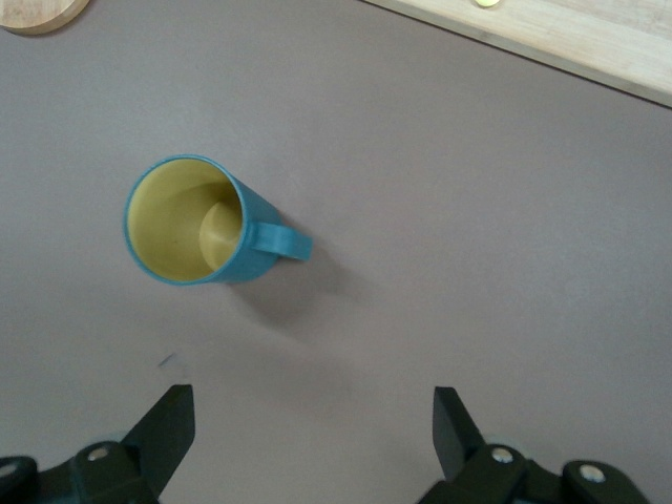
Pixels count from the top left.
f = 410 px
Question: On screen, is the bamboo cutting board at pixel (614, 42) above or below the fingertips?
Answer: Above

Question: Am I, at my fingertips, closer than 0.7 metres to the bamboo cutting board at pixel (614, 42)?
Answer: Yes

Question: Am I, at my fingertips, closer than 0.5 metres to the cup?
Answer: Yes

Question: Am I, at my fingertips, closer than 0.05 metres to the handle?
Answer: No

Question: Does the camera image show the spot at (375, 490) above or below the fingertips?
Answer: Below

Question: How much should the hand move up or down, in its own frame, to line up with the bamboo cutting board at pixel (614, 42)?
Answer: Up: 0.209 metres

